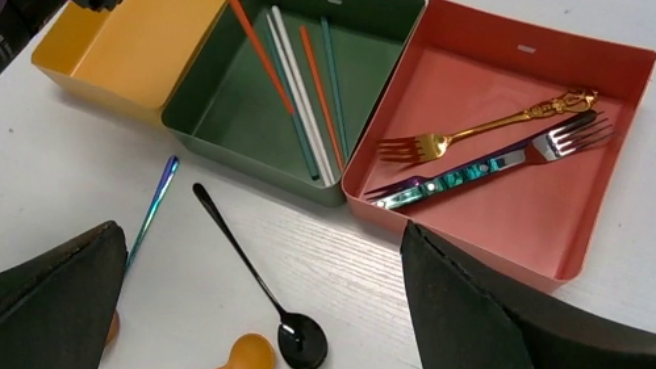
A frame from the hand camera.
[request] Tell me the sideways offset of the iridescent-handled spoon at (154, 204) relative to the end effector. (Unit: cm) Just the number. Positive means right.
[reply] -12.4
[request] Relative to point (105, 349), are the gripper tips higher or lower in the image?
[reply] Higher
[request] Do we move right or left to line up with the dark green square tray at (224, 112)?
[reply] left
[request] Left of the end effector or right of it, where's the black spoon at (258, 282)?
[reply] left
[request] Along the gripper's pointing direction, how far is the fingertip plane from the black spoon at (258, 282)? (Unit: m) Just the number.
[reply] 0.136
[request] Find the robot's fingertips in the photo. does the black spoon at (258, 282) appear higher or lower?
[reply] Lower
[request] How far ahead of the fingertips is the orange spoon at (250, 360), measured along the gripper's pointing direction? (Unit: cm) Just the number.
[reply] 7.0
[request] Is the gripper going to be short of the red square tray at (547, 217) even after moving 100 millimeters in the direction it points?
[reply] Yes
